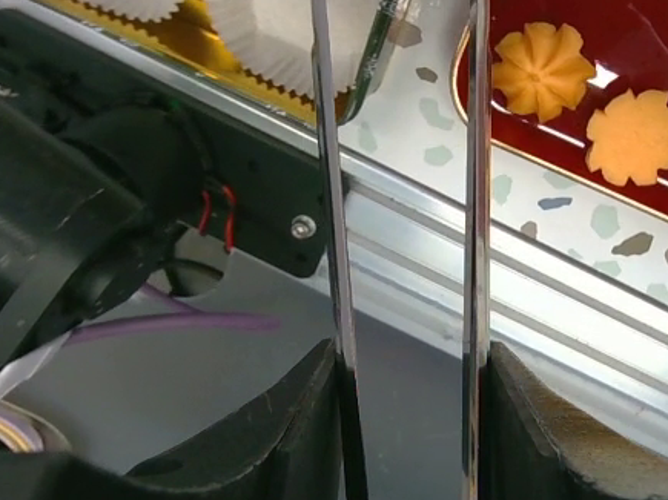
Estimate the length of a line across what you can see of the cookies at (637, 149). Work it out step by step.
Actual size ≈ 4.0 cm
Opposite edges: (636, 184), (640, 92)
Apparent size = √((640 − 636)² + (184 − 92)²) = 92 px
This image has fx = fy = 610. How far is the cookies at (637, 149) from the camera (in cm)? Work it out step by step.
Distance = focal length × actual size / apparent size = 610 × 4.0 / 92 = 26.5 cm
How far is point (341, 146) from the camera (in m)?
0.31
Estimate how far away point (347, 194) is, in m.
0.32
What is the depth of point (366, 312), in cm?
35.9
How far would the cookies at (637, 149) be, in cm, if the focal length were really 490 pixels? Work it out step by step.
Distance = focal length × actual size / apparent size = 490 × 4.0 / 92 = 21.3 cm
